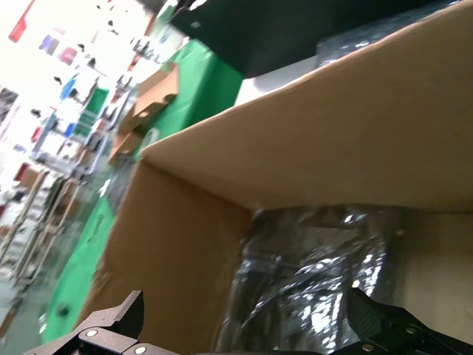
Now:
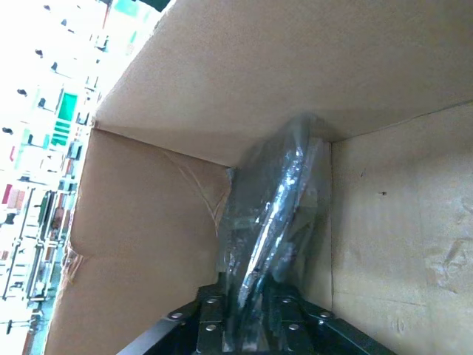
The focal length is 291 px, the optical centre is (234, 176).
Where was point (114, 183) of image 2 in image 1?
[150, 211]
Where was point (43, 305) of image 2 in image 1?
[30, 288]
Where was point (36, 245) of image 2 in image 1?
[37, 228]
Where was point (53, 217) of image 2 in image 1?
[59, 204]
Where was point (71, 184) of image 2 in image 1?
[83, 175]
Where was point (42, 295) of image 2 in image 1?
[31, 278]
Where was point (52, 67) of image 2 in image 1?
[90, 62]
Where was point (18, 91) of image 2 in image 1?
[55, 78]
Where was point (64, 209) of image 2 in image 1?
[71, 198]
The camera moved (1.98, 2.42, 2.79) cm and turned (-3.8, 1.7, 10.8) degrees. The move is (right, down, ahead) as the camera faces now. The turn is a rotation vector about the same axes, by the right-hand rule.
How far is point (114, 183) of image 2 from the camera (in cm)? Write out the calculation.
In image 1: (150, 211)
Lens distortion: small
With the camera's turn undone = (150, 211) rotated by (3.8, -1.7, -10.8) degrees = (148, 208)
Shift in x = 148 - 114 = 34 px
Pixels from centre = 148 - 234 = -86 px
Depth = (focal length * move right - pixels from centre * move ahead) / shift = (291 * 1.98 - (-86) * 2.79) / 34 = (576.18 - (-239.94)) / 34 = 816.12 / 34 = 24.0 cm
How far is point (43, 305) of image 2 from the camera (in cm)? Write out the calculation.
In image 1: (30, 288)
Lens distortion: small
With the camera's turn undone = (30, 288) rotated by (3.8, -1.7, -10.8) degrees = (46, 305)
Shift in x = 46 - 43 = 3 px, too small to triangulate
Depth ~ 540.5 cm
